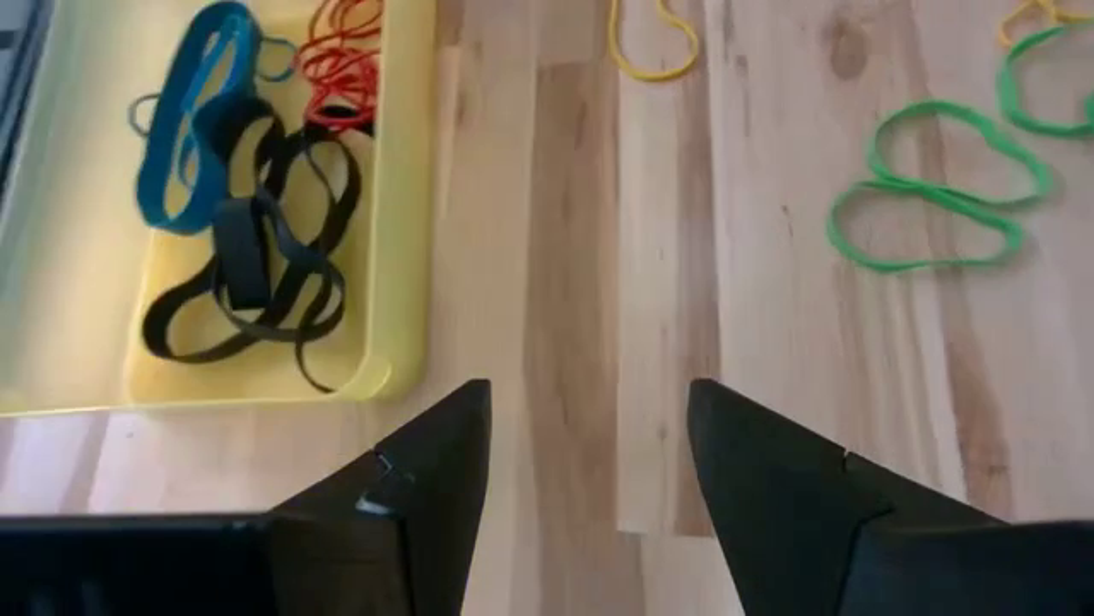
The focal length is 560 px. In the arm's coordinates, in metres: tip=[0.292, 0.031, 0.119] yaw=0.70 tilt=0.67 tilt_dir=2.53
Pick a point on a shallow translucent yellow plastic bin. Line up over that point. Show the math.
Shallow translucent yellow plastic bin: at (89, 266)
Spot straight below the gripper: (639, 448)
Error right in the picture ≈ -0.275 m
Error up in the picture ≈ 0.093 m
Picture right, in the arm's axes = (cos(yaw), sin(yaw)) = (cos(0.70), sin(0.70)) = (0.765, 0.644)
Picture up, in the arm's axes = (-sin(yaw), cos(yaw)) = (-0.644, 0.765)
Move = error right × picture right + error up × picture up = -0.275 × (0.765, 0.644) + 0.093 × (-0.644, 0.765) = (-0.270, -0.106) m
New position = tip + move = (0.292, 0.031) + (-0.270, -0.106) = (0.022, -0.075) m
Length of the move = √((-0.270)² + (-0.106)²) = 0.290 m
Lined up to begin with (within 0.02 m)? 0.290 ≥ 0.02, so no
